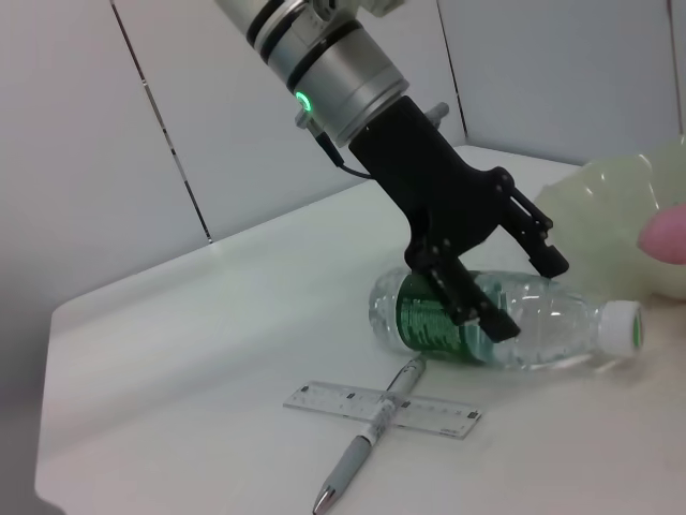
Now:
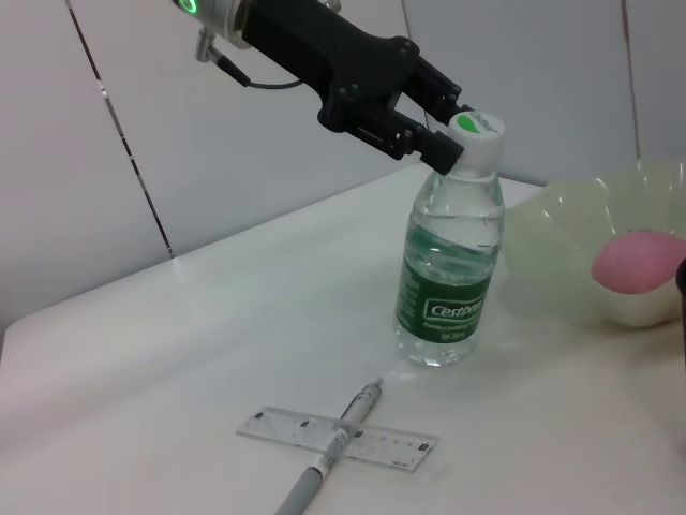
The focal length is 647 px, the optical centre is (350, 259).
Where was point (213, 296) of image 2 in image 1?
[253, 279]
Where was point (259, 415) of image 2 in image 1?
[305, 389]
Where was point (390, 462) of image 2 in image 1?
[440, 430]
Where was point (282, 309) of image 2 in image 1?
[322, 289]
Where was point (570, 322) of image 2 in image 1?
[616, 296]
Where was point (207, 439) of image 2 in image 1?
[255, 411]
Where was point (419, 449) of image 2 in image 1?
[468, 416]
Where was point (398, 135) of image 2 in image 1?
moved
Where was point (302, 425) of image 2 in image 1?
[349, 397]
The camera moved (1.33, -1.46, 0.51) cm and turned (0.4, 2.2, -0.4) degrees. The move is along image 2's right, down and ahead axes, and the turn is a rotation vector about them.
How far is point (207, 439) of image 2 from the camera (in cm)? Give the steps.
In image 1: (255, 411)
Lens distortion: small
Without the rotation = (255, 411) rotated by (-0.4, -2.2, 0.4) degrees = (228, 416)
Disparity in y = 416 - 439 = -23 px
Pixels from centre = 416 - 259 = 157 px
Depth = (focal length * move down - pixels from centre * move ahead) / disparity = (647 * (-1.46) - 157 * 0.51) / (-23) = (-944.62 - 80.07) / (-23) = -1024.69 / (-23) = 44.6 cm
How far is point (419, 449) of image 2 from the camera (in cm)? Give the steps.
In image 1: (468, 416)
Lens distortion: small
Without the rotation = (468, 416) rotated by (-0.4, -2.2, 0.4) degrees = (442, 421)
Disparity in y = 421 - 449 = -28 px
Pixels from centre = 421 - 259 = 162 px
Depth = (focal length * move down - pixels from centre * move ahead) / disparity = (647 * (-1.46) - 162 * 0.51) / (-28) = (-944.62 - 82.62) / (-28) = -1027.24 / (-28) = 36.7 cm
